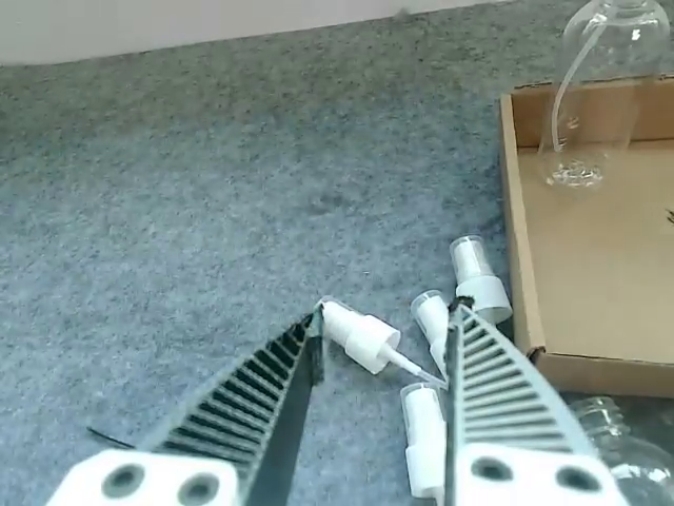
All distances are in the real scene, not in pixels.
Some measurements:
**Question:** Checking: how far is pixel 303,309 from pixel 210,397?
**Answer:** About 15.7 cm.

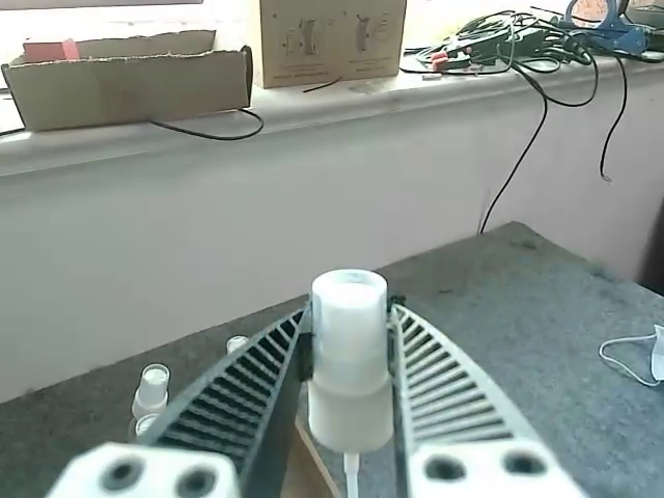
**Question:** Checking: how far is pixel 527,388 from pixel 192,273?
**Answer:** About 38.5 cm.

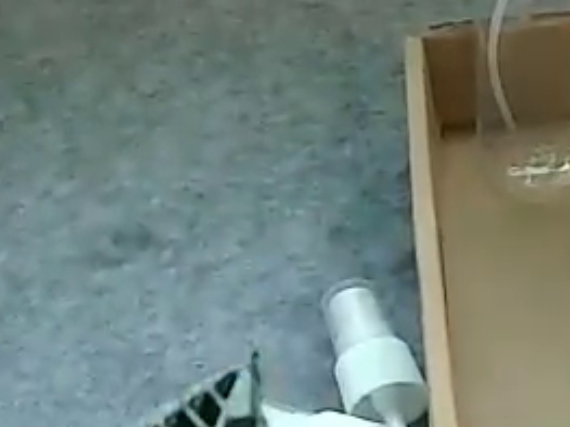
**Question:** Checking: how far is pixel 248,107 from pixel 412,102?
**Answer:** About 9.2 cm.

